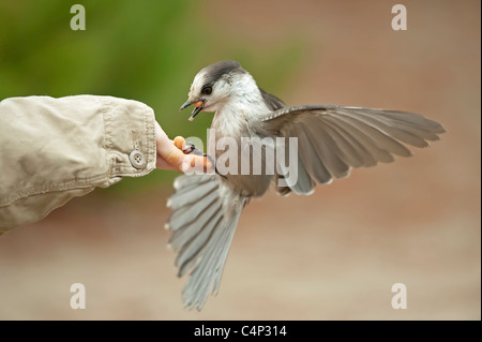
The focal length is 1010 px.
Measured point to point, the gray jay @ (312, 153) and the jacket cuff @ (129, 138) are 16cm apart.
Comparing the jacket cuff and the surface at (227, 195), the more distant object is the surface at (227, 195).
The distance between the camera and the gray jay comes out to 81cm.
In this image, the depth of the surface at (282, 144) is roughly 81cm.
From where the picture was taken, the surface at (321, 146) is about 81cm away.
